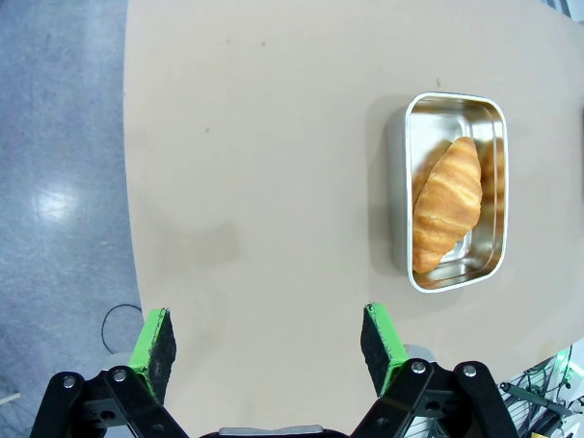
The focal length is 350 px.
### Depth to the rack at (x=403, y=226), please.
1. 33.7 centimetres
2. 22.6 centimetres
1. 33.7 centimetres

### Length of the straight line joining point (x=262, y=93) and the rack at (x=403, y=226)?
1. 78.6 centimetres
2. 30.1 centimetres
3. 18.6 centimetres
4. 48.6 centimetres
3. 18.6 centimetres

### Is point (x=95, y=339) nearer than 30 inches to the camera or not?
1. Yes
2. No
2. No

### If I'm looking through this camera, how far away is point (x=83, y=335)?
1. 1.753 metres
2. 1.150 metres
2. 1.150 metres

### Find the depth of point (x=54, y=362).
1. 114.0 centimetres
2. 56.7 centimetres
1. 114.0 centimetres

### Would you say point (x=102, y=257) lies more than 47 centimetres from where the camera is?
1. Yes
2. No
1. Yes

